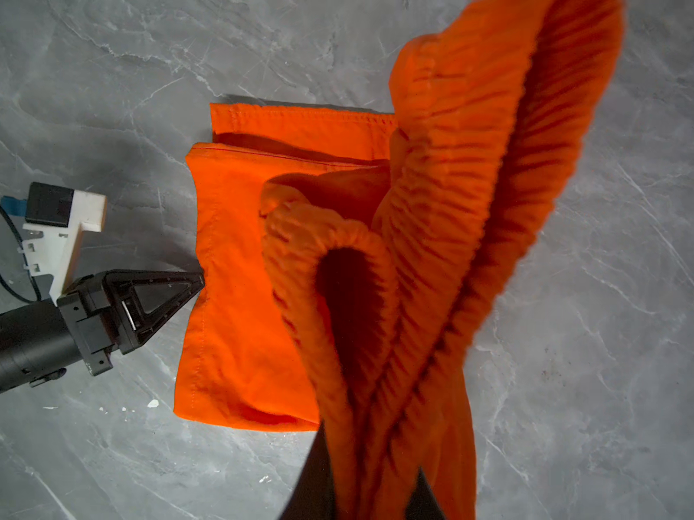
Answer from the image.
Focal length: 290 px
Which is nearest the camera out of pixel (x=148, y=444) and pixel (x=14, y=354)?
Pixel (x=14, y=354)

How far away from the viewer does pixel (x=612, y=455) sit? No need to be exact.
Roughly 0.30 m

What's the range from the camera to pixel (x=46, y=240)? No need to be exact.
Roughly 0.23 m

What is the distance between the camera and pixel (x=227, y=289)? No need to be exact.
Roughly 0.32 m

